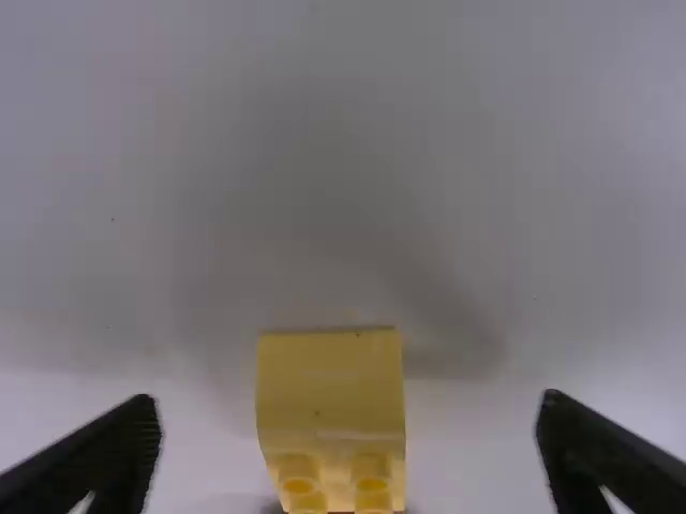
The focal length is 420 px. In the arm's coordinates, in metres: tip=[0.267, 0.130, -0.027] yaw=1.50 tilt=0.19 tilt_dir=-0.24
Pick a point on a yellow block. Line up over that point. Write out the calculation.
Yellow block: pixel (329, 404)
Spot straight below the gripper: (347, 415)
Offset right in the image ≈ -0.004 m
Offset up in the image ≈ 0.009 m
Image right, in the arm's axes = (cos(yaw), sin(yaw)) = (cos(1.50), sin(1.50)) = (0.071, 0.997)
Image up, in the arm's axes = (-sin(yaw), cos(yaw)) = (-0.997, 0.071)
Move = offset right × image right + offset up × image up = -0.004 × (0.071, 0.997) + 0.009 × (-0.997, 0.071) = (-0.009, -0.003) m
Goal = tip + move = (0.267, 0.130) + (-0.009, -0.003) = (0.258, 0.127) m
Length of the move = √((-0.009)² + (-0.003)²) = 0.009 m
Lined up to begin with (within 0.02 m)? 0.009 < 0.02, so yes
